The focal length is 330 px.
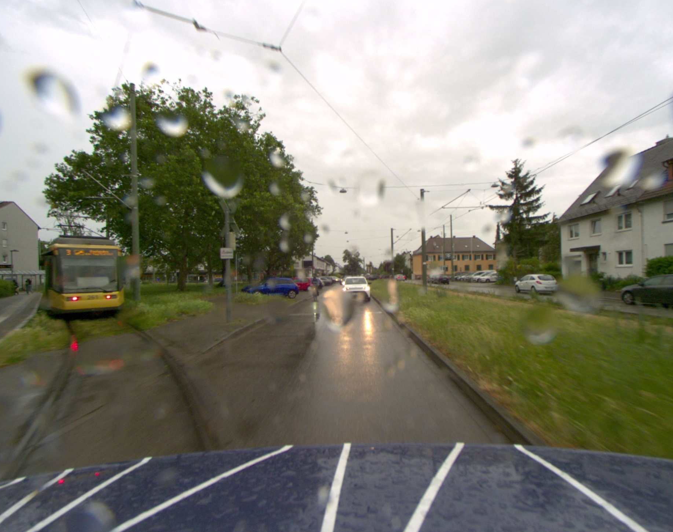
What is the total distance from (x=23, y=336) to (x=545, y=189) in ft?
146

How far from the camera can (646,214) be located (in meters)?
23.1

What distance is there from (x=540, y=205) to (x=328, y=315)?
115 feet

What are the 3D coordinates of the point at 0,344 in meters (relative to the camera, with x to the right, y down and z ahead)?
(-7.62, 1.80, 7.79)

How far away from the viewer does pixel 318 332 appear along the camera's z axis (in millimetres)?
9728

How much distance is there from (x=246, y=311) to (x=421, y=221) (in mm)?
12629

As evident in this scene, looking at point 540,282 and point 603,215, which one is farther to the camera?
point 603,215

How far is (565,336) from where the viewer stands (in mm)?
6494

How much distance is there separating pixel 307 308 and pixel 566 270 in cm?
2838

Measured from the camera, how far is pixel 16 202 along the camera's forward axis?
2278 inches

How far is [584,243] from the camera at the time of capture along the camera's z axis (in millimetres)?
29452

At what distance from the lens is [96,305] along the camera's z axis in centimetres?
1293

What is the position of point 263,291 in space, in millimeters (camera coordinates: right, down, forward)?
(-4833, 1764, 22418)

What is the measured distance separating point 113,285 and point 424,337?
42.2ft

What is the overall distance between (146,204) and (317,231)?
30731 millimetres

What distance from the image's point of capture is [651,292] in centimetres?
1428

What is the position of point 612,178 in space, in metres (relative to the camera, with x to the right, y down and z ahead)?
(25.69, -8.08, 30.37)

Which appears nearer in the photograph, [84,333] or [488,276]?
[84,333]

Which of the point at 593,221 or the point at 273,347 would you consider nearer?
the point at 273,347

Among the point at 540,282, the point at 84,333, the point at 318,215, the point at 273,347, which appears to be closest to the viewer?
the point at 273,347

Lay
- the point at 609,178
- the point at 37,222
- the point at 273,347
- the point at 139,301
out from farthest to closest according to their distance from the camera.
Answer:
1. the point at 37,222
2. the point at 609,178
3. the point at 139,301
4. the point at 273,347

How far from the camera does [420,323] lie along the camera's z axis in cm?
902

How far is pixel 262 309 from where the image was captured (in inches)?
630
